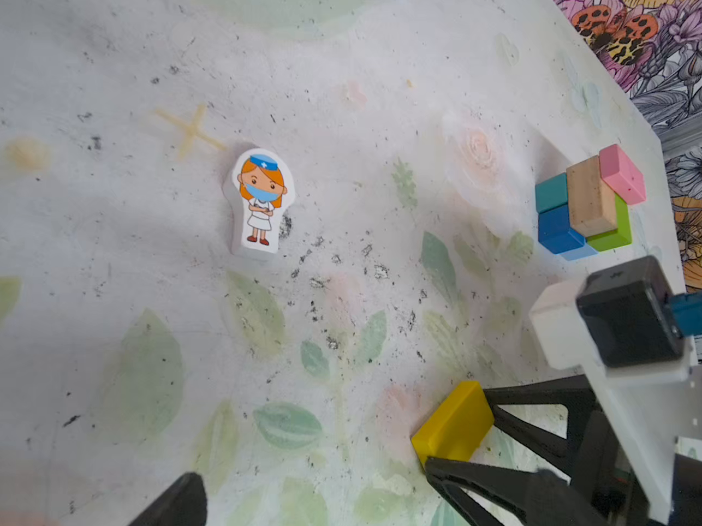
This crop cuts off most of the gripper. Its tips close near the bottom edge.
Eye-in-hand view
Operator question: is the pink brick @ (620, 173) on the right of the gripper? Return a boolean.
true
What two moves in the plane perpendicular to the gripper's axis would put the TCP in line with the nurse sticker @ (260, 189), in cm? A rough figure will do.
left: 5 cm, then up: 5 cm
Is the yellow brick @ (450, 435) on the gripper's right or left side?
right
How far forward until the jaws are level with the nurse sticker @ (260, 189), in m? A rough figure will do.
0.12 m
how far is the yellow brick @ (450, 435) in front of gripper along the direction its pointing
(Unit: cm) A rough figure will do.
10 cm
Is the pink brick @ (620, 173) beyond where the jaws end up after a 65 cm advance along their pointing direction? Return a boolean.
false
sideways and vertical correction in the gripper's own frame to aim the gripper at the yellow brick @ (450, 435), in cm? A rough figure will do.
right: 5 cm, then down: 9 cm
